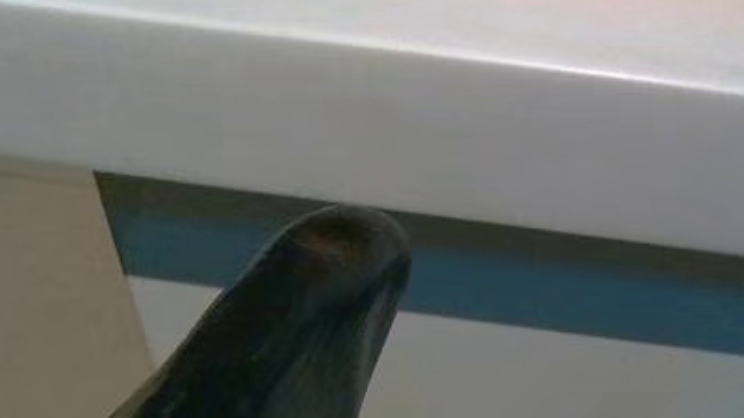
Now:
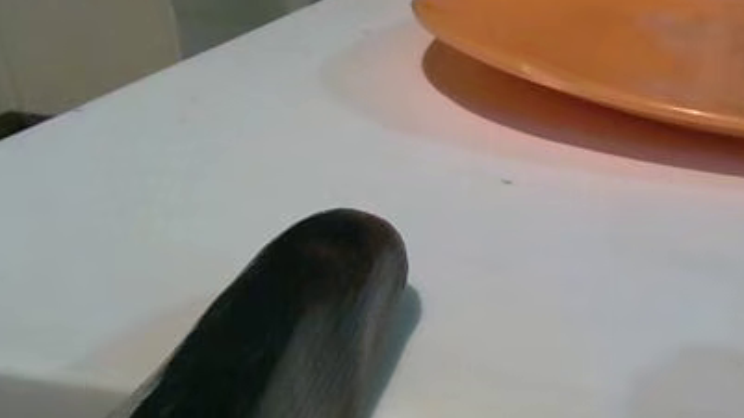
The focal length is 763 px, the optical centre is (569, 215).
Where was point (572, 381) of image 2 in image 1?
[590, 39]
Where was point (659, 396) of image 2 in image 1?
[653, 48]
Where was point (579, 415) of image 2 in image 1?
[598, 52]
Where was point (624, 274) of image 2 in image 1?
out of view
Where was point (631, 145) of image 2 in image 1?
out of view
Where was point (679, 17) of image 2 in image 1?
out of view
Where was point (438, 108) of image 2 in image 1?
out of view
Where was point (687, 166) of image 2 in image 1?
out of view
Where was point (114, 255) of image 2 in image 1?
out of view
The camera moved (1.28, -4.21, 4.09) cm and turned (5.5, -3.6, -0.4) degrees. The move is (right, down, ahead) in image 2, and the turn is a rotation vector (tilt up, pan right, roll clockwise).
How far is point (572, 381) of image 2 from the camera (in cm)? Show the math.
Match in image 1: (590, 39)
Lens distortion: small
With the camera's turn undone = (590, 39) rotated by (-5.5, 3.6, 0.4) degrees = (638, 115)
Parallax in y = 115 − 381 = -266 px
Pixels from centre = 115 − 215 = -100 px
Depth = (focal length × move down − pixels from centre × move ahead) ÷ parallax = (763 × (-4.21) − (-100) × 4.09) ÷ (-266) = (-3212.23 − (-409)) ÷ (-266) = -2803.23 ÷ (-266) = 10.5 cm
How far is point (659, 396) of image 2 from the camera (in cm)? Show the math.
Match in image 1: (653, 48)
Lens distortion: small
With the camera's turn undone = (653, 48) rotated by (-5.5, 3.6, 0.4) degrees = (701, 123)
Parallax in y = 123 − 396 = -273 px
Pixels from centre = 123 − 215 = -92 px
Depth = (focal length × move down − pixels from centre × move ahead) ÷ parallax = (763 × (-4.21) − (-92) × 4.09) ÷ (-273) = (-3212.23 − (-376.28)) ÷ (-273) = -2835.95 ÷ (-273) = 10.4 cm
